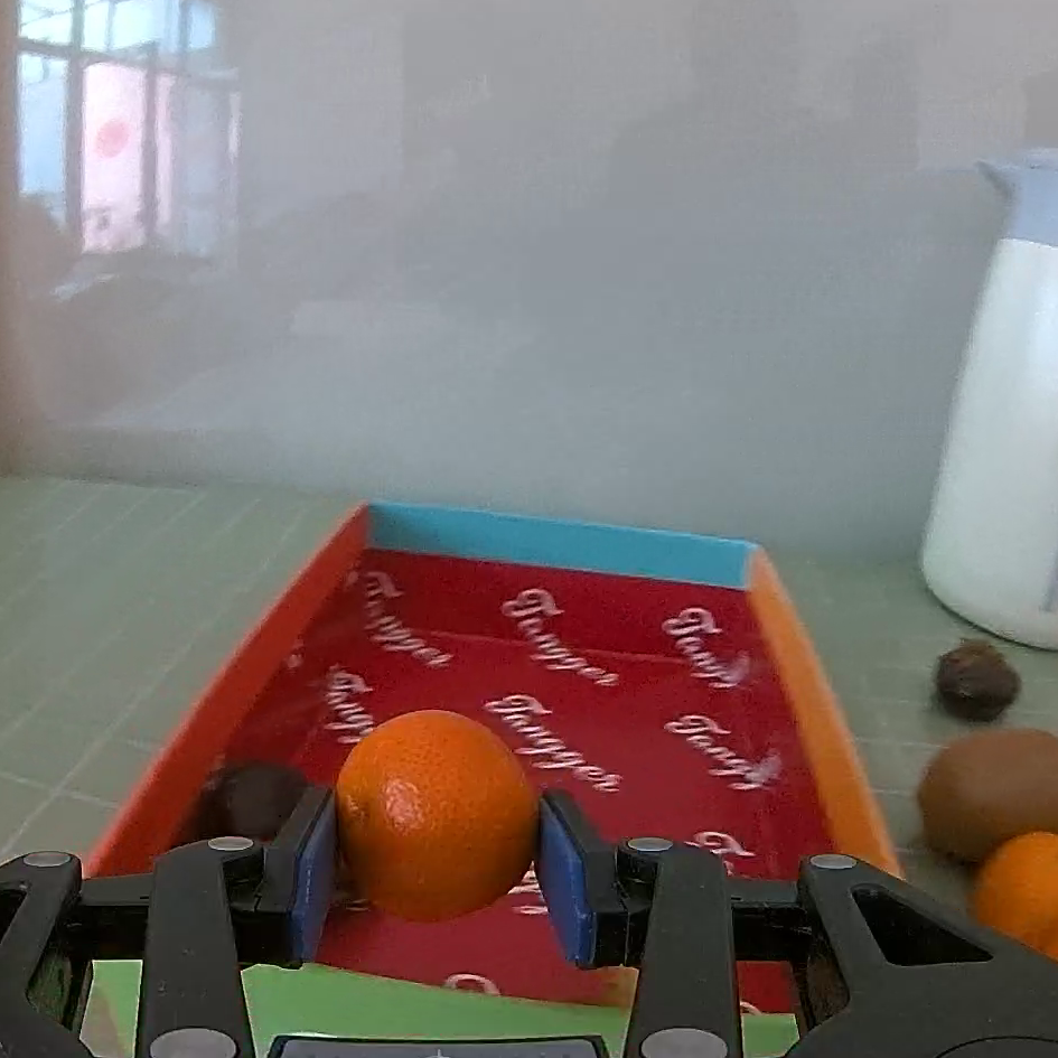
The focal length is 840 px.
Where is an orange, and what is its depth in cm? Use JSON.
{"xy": [438, 814], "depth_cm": 12.5}
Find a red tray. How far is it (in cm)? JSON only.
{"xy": [732, 719], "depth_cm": 31.3}
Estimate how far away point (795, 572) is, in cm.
45.1
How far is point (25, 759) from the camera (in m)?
0.272
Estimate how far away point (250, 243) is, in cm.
50.6
